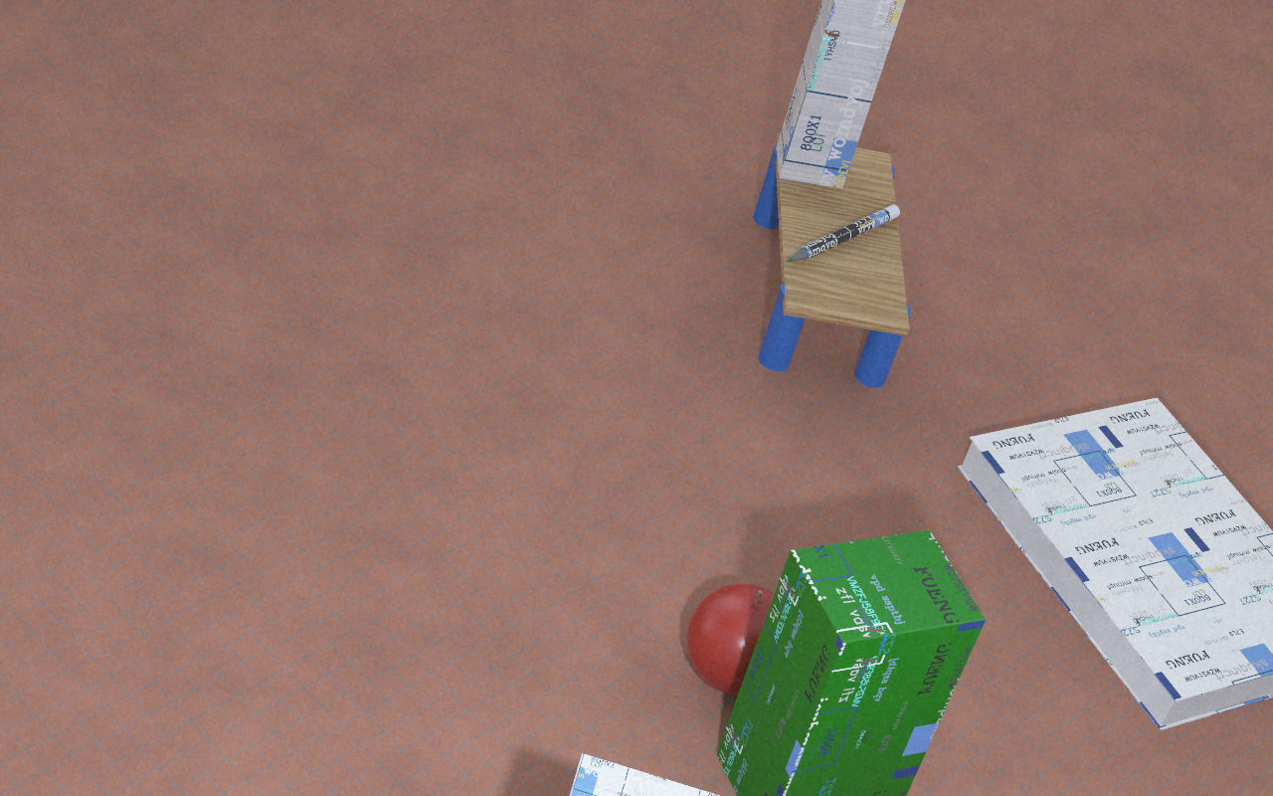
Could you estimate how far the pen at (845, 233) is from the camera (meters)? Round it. 1.6 metres.
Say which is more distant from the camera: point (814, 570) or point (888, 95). Point (888, 95).
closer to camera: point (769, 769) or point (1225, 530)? Point (769, 769).
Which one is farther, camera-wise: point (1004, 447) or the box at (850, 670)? Point (1004, 447).
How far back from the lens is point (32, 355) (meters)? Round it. 1.4 metres.
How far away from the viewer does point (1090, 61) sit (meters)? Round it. 2.0 metres.
